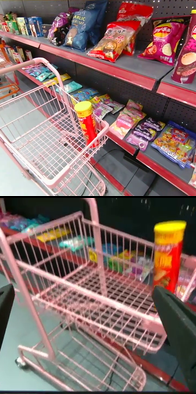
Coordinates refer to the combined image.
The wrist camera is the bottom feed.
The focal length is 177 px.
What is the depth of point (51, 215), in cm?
126.5
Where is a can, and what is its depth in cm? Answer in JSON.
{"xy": [168, 252], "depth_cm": 43.2}
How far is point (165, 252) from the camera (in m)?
0.434
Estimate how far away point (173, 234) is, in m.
0.407
